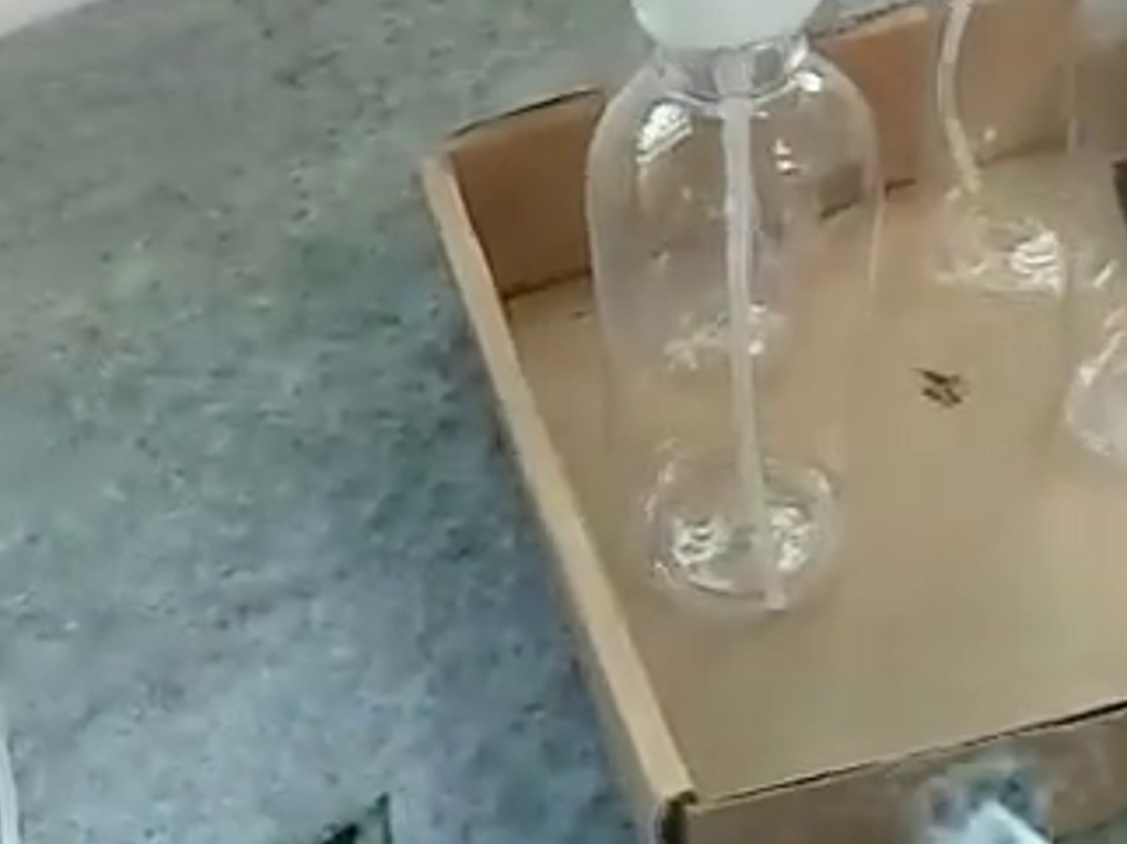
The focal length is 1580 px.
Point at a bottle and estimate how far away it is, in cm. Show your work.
Position in the image: (729, 166)
Opposite edges: (589, 197), (880, 197)
Size in the image = 880 − 589 = 291 px
Physical size ≈ 4.2 cm
Distance = focal length × physical size ÷ size in the image = 1580 × 4.2 ÷ 291 = 22.8 cm
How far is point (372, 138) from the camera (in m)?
0.370
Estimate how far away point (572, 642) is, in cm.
27.7
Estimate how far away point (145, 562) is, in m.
0.306
